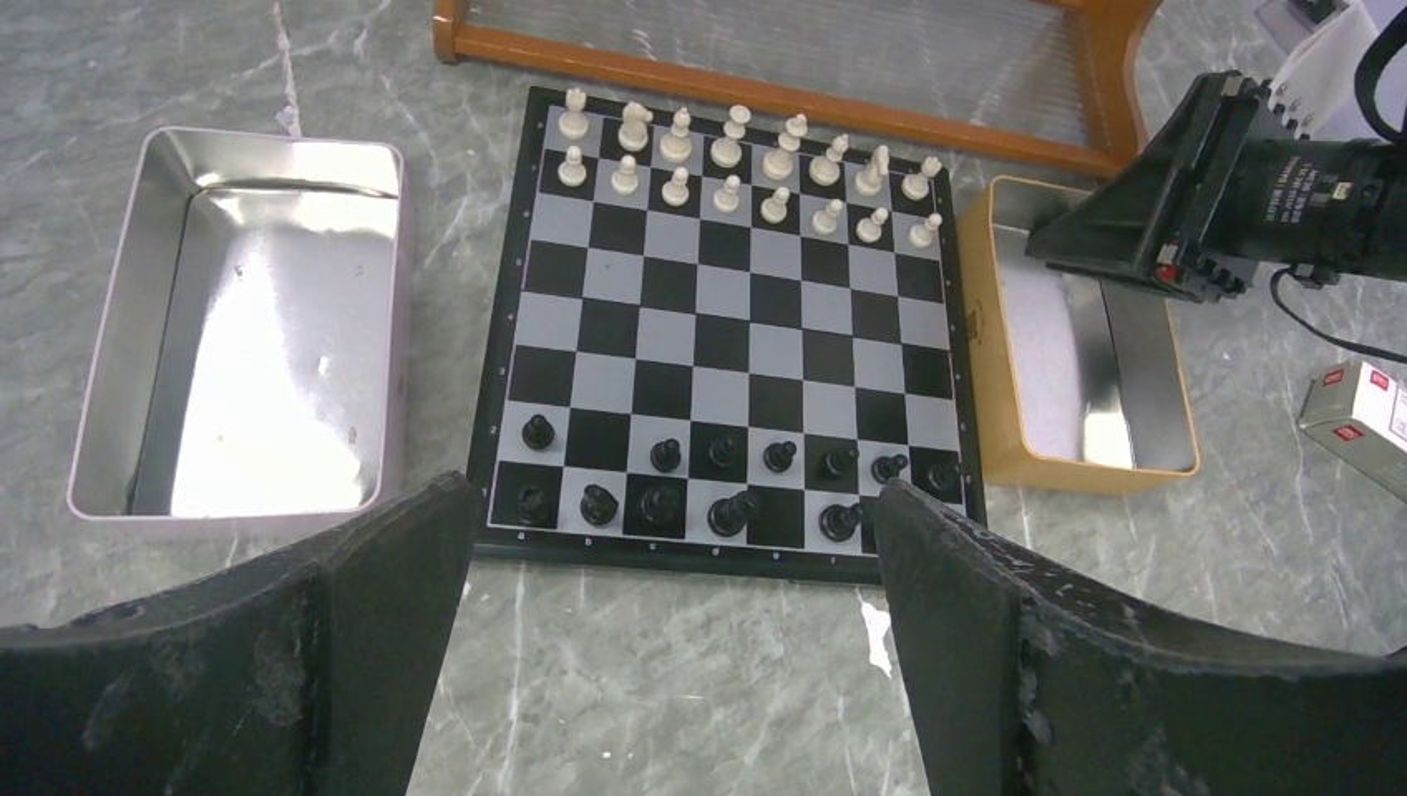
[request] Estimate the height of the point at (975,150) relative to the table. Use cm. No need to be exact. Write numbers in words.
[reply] zero centimetres
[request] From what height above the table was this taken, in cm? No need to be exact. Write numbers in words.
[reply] thirty-seven centimetres
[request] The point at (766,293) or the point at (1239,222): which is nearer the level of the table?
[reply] the point at (766,293)
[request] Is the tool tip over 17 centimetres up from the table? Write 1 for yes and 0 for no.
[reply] 1
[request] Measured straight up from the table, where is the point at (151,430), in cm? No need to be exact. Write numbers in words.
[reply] zero centimetres
